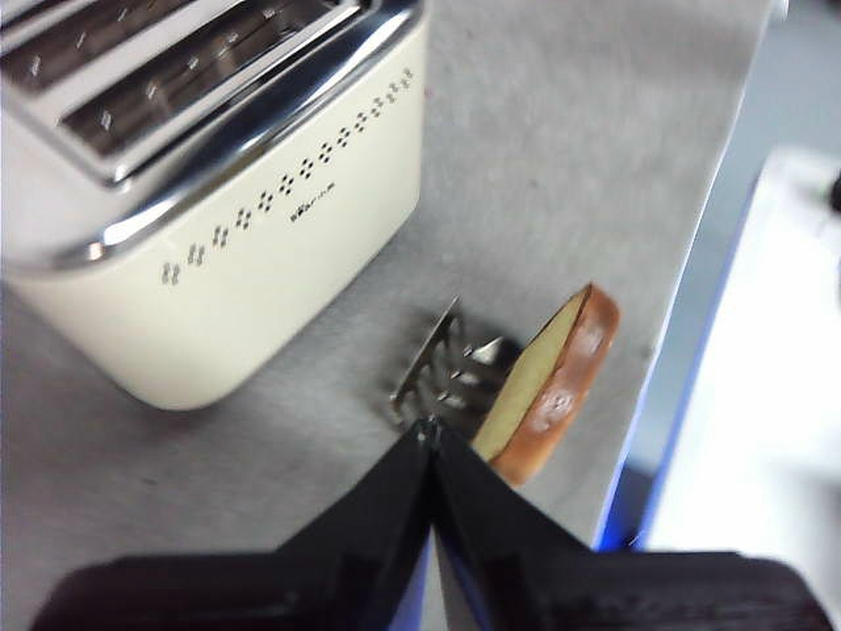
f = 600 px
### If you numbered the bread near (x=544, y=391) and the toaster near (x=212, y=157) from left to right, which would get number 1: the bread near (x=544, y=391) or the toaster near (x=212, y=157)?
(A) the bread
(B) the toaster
B

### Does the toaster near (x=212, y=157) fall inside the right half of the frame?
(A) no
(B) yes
A

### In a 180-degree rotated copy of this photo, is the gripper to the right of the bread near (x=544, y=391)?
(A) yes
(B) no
A

